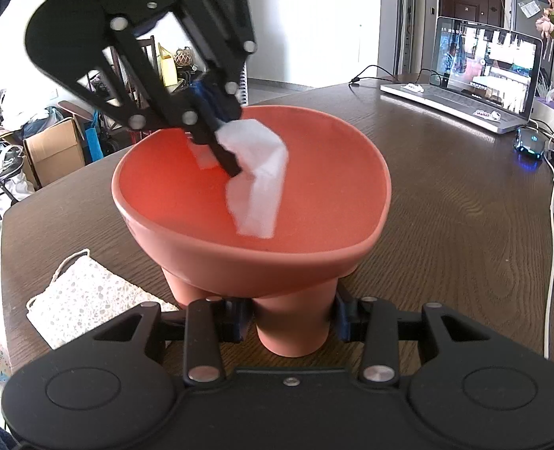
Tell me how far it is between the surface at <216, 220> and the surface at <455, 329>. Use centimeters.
13.7
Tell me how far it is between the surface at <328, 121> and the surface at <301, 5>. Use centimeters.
382.9
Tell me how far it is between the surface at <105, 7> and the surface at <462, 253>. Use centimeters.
26.4
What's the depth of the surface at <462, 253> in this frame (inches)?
7.3
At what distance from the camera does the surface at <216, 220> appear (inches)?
6.8
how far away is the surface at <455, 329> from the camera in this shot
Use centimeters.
7.2
